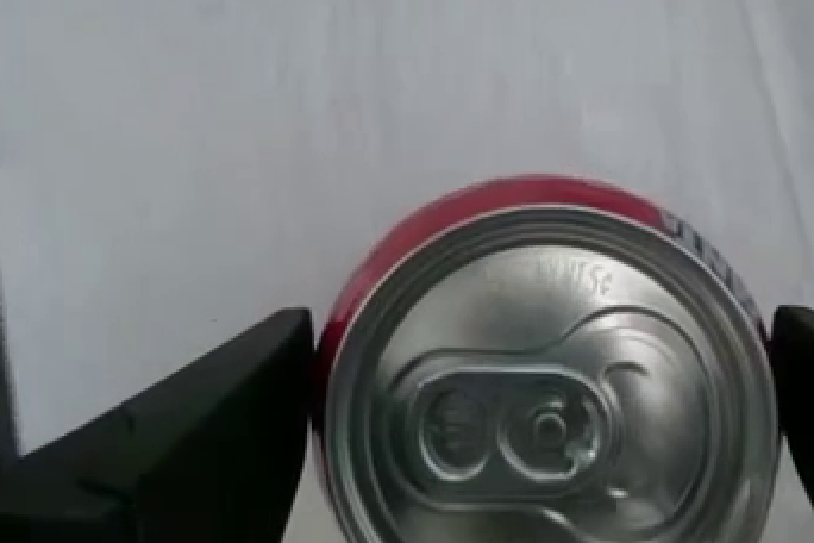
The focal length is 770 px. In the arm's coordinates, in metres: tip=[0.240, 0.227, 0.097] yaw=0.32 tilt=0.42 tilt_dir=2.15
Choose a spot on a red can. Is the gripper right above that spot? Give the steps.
Red can: at (550, 413)
Going straight down, the gripper lands at: (553, 347)
Offset right in the picture ≈ 0.000 m
Offset up in the picture ≈ -0.006 m
Picture right, in the arm's axes = (cos(yaw), sin(yaw)) = (cos(0.32), sin(0.32)) = (0.949, 0.315)
Picture up, in the arm's axes = (-sin(yaw), cos(yaw)) = (-0.315, 0.949)
Move = offset right × picture right + offset up × picture up = 0.000 × (0.949, 0.315) + (-0.006) × (-0.315, 0.949) = (0.002, -0.006) m
New position = tip + move = (0.240, 0.227) + (0.002, -0.006) = (0.242, 0.221) m
Length of the move = √(0.002² + (-0.006)²) = 0.006 m
Lined up (within 0.02 m)? 0.006 < 0.02, so yes
